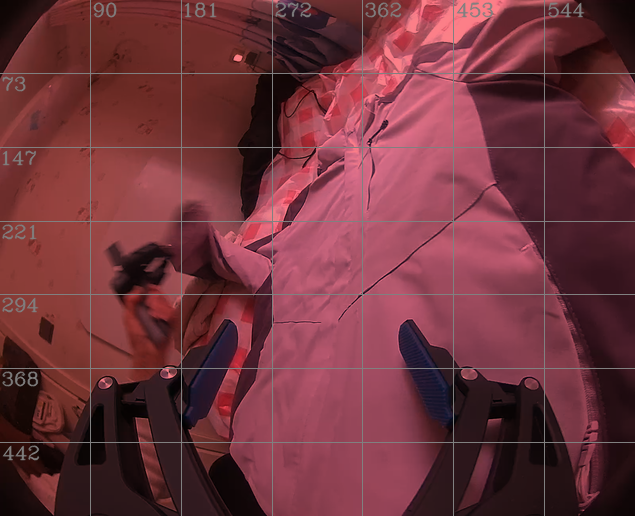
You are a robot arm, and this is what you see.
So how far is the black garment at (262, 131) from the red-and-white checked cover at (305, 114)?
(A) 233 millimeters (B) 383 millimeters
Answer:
(A)
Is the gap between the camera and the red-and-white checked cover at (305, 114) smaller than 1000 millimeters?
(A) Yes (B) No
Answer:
(A)
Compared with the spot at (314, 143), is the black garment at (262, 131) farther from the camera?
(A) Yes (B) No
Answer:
(A)
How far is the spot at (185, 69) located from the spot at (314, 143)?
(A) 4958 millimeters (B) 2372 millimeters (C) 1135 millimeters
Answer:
(C)
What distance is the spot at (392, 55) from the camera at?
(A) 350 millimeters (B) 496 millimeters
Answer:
(B)
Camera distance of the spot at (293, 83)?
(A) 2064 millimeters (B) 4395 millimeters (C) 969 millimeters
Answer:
(C)
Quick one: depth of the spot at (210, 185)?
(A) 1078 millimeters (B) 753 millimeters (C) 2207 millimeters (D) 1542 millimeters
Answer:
(A)
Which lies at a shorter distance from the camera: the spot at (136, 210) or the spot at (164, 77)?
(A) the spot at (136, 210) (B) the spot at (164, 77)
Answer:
(A)
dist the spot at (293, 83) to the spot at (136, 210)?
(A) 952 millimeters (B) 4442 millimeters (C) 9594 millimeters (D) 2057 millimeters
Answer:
(A)
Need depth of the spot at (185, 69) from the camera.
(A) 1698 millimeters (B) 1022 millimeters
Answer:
(B)
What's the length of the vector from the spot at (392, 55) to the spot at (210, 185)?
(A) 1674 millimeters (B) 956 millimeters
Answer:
(B)
